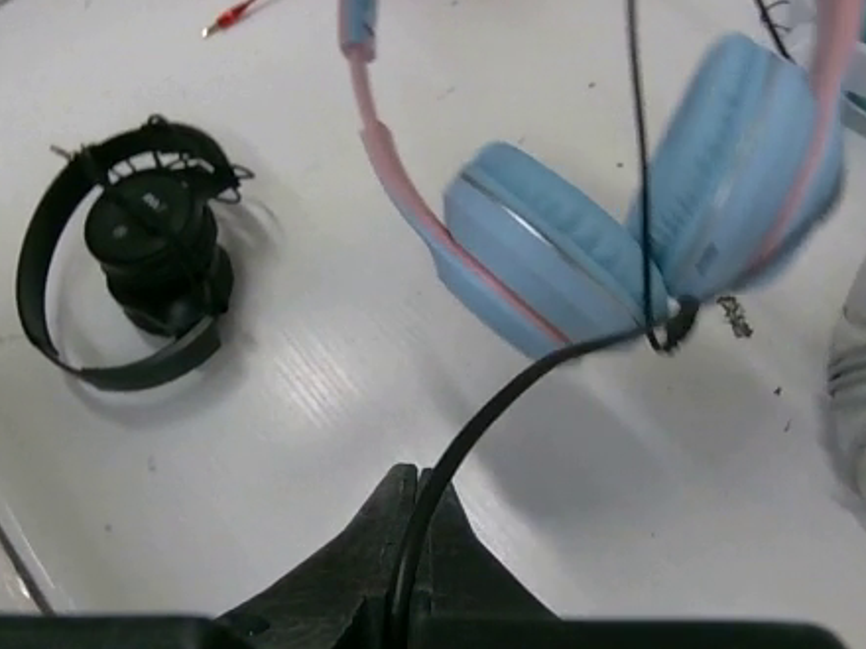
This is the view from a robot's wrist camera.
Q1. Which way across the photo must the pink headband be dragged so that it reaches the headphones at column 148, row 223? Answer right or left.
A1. Left

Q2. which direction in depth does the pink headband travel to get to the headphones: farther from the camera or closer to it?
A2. Farther

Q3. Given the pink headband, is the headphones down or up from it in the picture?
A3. Down

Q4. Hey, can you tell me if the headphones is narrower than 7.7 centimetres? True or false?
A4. False

